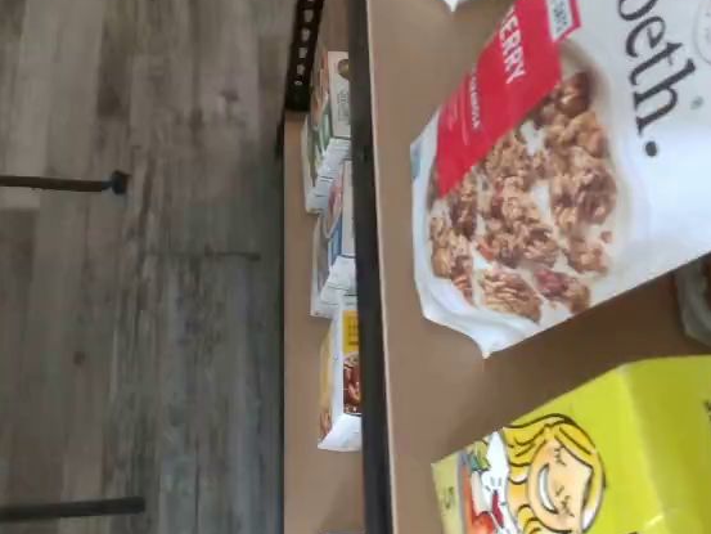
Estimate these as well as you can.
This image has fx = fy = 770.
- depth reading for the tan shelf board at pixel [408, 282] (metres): 0.365
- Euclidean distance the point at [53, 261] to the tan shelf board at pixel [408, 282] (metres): 0.854
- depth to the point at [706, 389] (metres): 0.195
